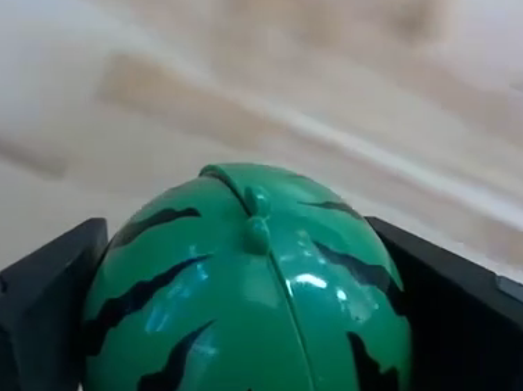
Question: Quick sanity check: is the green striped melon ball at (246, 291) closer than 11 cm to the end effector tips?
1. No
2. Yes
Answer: 2

